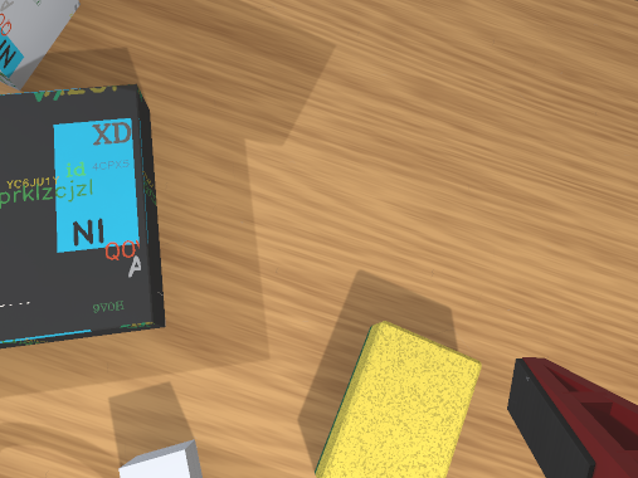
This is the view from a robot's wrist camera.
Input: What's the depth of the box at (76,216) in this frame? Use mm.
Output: 292 mm
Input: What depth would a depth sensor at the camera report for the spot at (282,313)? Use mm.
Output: 325 mm
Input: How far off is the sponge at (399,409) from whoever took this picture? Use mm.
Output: 283 mm
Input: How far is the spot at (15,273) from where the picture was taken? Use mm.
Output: 282 mm
